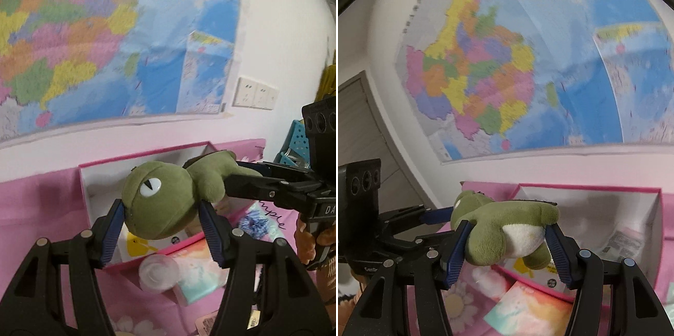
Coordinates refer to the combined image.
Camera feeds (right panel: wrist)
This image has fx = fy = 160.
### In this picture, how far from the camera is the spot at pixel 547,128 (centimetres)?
29.7 centimetres.

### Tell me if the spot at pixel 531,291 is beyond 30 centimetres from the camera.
no

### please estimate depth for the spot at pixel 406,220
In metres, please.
It's roughly 0.165 metres from the lens.

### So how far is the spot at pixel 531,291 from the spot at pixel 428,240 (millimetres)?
That's roughly 163 millimetres.

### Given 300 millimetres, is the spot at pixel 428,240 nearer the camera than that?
yes

